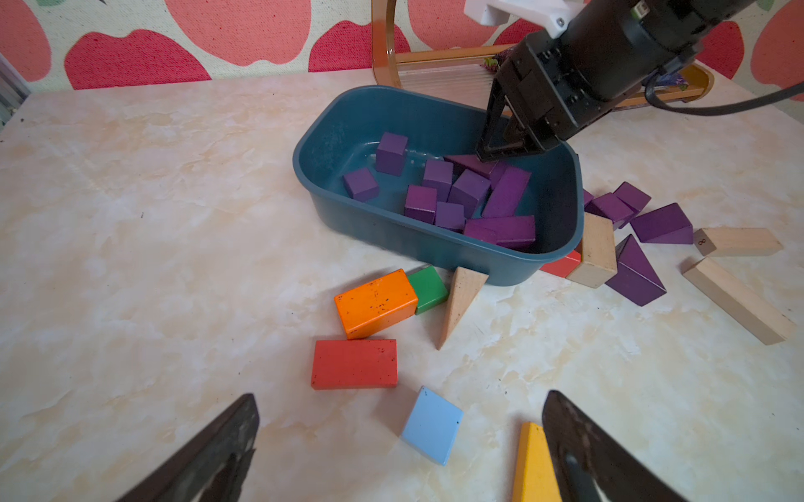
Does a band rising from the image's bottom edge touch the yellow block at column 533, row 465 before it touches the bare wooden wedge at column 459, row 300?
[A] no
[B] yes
[B] yes

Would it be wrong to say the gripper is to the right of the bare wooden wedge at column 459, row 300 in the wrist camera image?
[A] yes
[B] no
[A] yes

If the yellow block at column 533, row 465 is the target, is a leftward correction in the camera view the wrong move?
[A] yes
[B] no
[A] yes

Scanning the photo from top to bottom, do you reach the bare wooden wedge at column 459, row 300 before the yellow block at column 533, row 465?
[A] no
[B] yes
[B] yes

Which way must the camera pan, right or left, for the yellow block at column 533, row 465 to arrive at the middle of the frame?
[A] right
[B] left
[A] right

